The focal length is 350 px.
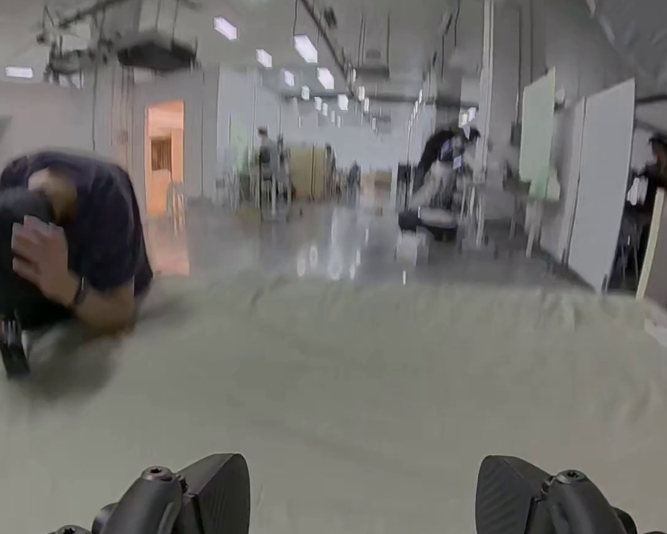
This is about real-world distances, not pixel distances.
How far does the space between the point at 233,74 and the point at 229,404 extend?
772.1 centimetres

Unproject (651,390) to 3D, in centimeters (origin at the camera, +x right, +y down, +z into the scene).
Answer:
(58.8, 21.4, 43.5)

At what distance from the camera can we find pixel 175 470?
335 millimetres

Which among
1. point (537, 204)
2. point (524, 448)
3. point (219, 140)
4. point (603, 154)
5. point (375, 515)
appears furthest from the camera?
point (219, 140)

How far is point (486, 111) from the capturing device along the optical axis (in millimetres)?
5216

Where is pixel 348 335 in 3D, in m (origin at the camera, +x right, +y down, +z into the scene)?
(0.029, 0.136, 0.682)

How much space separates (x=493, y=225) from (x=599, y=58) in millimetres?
4290

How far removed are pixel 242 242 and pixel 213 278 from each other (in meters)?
3.101

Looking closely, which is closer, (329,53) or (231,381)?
(231,381)

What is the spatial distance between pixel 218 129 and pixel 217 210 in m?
1.756

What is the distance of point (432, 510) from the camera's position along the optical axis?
28.8 centimetres

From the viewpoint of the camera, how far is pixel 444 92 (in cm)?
644.9

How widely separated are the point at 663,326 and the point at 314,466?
1.014 metres

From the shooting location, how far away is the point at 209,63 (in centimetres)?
648.1

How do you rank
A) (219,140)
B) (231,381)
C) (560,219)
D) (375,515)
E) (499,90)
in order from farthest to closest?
(219,140) > (499,90) > (560,219) > (231,381) > (375,515)

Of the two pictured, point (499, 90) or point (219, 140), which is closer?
point (499, 90)

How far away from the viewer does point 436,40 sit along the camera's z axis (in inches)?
248.17

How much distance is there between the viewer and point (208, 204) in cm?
676.4

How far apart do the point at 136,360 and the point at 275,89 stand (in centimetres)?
763.9

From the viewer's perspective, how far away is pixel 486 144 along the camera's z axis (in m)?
5.292

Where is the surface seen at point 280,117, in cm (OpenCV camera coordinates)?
(-116.9, -324.3, 713.4)

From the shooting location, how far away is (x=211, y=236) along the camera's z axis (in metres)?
4.336
